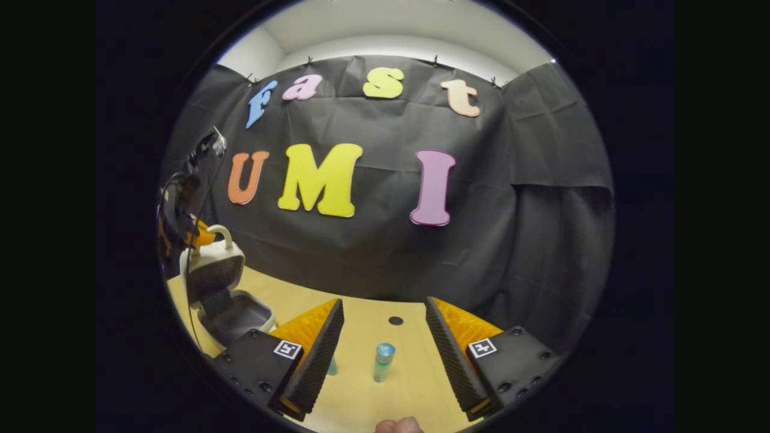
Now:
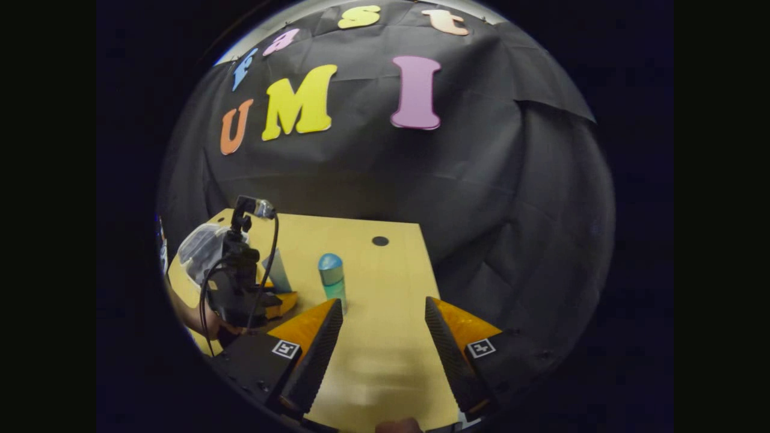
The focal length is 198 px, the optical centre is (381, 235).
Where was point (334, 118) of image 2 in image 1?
[357, 207]
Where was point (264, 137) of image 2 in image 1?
[281, 204]
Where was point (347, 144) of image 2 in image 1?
[366, 231]
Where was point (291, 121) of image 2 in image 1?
[312, 198]
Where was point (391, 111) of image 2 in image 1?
[411, 208]
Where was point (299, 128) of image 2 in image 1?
[321, 209]
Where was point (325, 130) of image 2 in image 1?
[348, 217]
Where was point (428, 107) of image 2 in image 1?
[442, 205]
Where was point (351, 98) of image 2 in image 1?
[375, 189]
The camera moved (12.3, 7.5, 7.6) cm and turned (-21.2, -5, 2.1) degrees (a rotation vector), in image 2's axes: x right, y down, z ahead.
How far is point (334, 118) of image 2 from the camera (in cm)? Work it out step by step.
In image 1: (357, 207)
Lens distortion: too large to triangulate
Estimated depth ≈ 57.4 cm
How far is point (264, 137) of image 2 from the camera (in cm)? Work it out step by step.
In image 1: (281, 204)
Lens distortion: too large to triangulate
Estimated depth ≈ 60.3 cm
